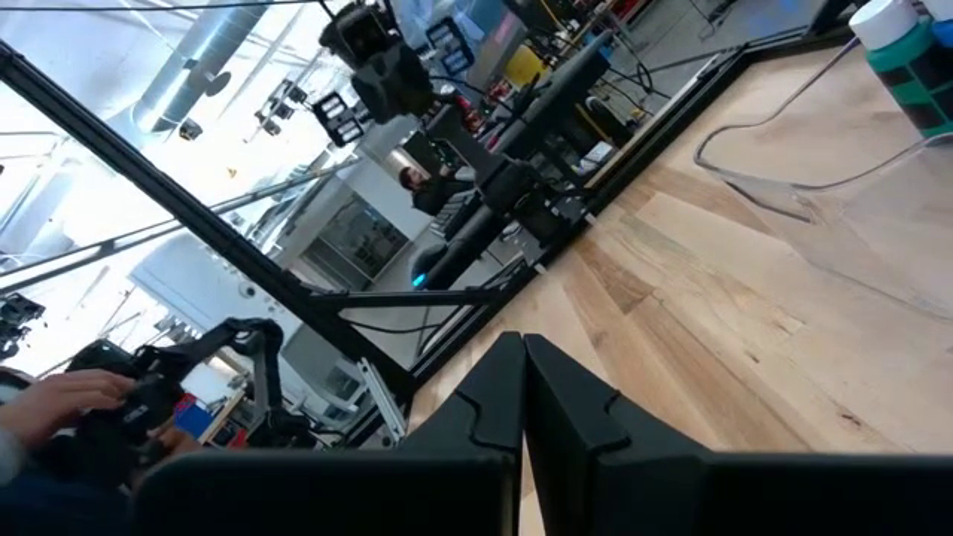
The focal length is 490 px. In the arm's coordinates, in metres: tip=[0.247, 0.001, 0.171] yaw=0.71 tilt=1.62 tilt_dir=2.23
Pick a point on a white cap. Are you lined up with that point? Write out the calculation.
White cap: at (879, 36)
Going straight down, the gripper lands: below the image
Offset right in the image ≈ 0.235 m
Offset up in the image ≈ 0.223 m
Image right, in the arm's axes = (cos(yaw), sin(yaw)) = (cos(0.71), sin(0.71)) = (0.758, 0.652)
Image up, in the arm's axes = (-sin(yaw), cos(yaw)) = (-0.652, 0.758)
Move = offset right × image right + offset up × image up = 0.235 × (0.758, 0.652) + 0.223 × (-0.652, 0.758) = (0.033, 0.322) m
Target = tip + move = (0.247, 0.001) + (0.033, 0.322) = (0.280, 0.323) m
Distance to move = √(0.033² + 0.322²) = 0.324 m
Lined up (within 0.02 m)? 0.324 ≥ 0.02, so no
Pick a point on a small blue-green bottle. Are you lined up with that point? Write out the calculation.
Small blue-green bottle: at (909, 57)
Going straight down, the gripper lands: below the image
Offset right in the image ≈ 0.235 m
Offset up in the image ≈ 0.216 m
Image right, in the arm's axes = (cos(yaw), sin(yaw)) = (cos(0.71), sin(0.71)) = (0.758, 0.652)
Image up, in the arm's axes = (-sin(yaw), cos(yaw)) = (-0.652, 0.758)
Move = offset right × image right + offset up × image up = 0.235 × (0.758, 0.652) + 0.216 × (-0.652, 0.758) = (0.037, 0.317) m
Target = tip + move = (0.247, 0.001) + (0.037, 0.317) = (0.284, 0.318) m
Distance to move = √(0.037² + 0.317²) = 0.319 m
Lined up (within 0.02 m)? 0.319 ≥ 0.02, so no
